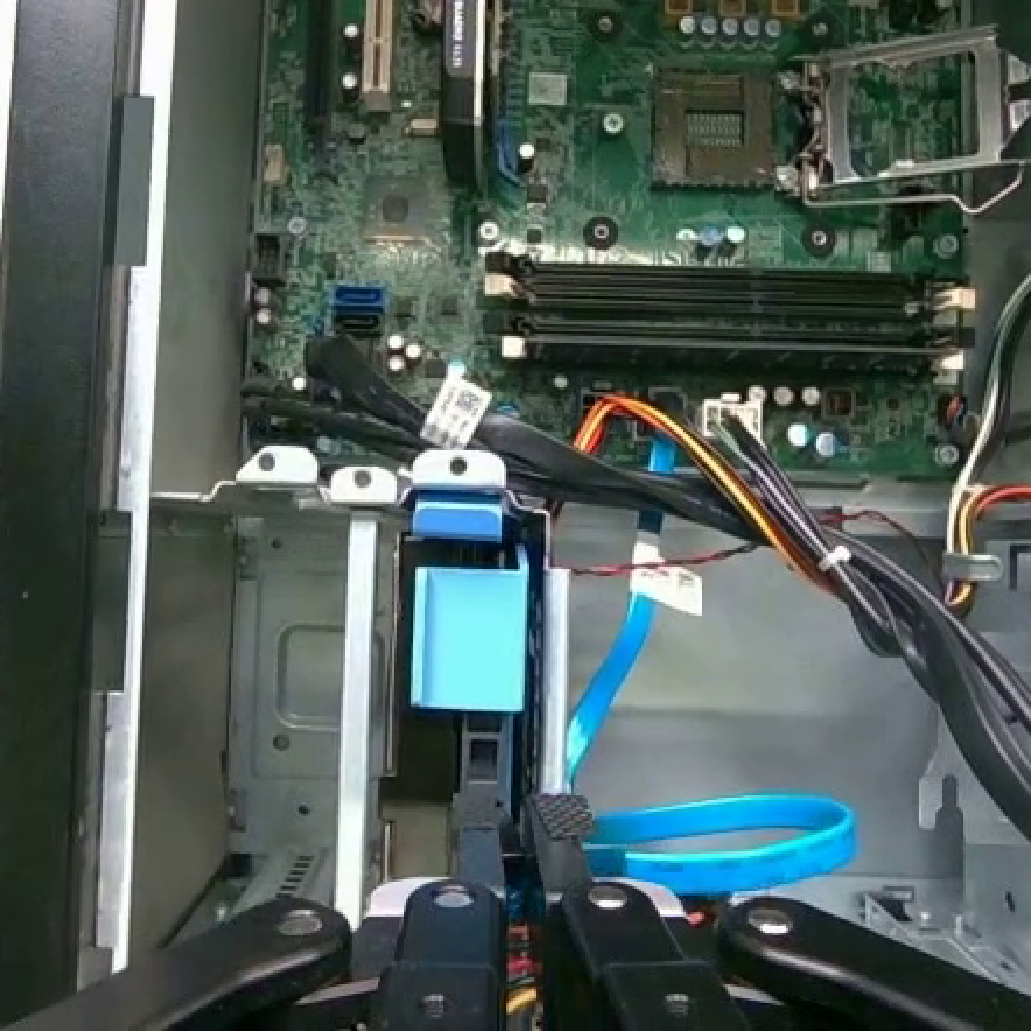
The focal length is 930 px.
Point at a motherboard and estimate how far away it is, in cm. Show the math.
Position in the image: (539, 122)
Edges: (257, 195), (938, 195)
Size in the image = 938 − 257 = 681 px
Real size ≈ 22.7 cm
Depth = focal length × real size / size in the image = 930 × 22.7 / 681 = 31.0 cm
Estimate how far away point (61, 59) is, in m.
0.163
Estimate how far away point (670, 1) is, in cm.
31.8
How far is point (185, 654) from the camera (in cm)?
26.7
